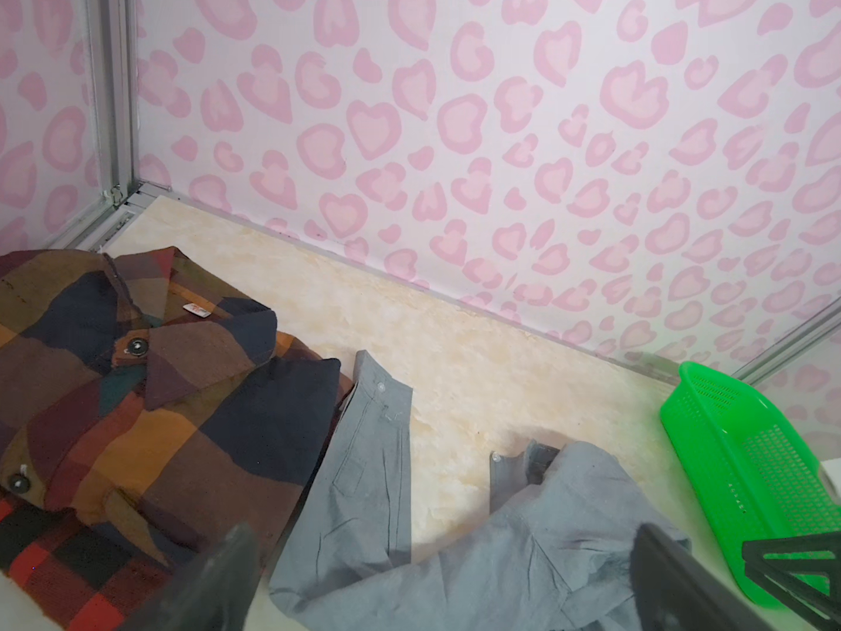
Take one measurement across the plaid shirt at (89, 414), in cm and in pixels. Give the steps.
True size ≈ 21.0 cm
Edges: (48, 511), (161, 250)
Size in pixels = sqrt((161 - 48)^2 + (511 - 250)^2) = 284 px
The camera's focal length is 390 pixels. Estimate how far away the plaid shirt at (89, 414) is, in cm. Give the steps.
Distance = focal length * true size / size in pixels = 390 * 21.0 / 284 = 28.8 cm
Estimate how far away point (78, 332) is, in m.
0.28
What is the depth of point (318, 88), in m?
0.50
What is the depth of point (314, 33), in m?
0.47
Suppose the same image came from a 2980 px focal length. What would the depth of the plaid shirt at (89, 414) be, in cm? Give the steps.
Distance = focal length * true size / size in pixels = 2980 * 21.0 / 284 = 220.4 cm
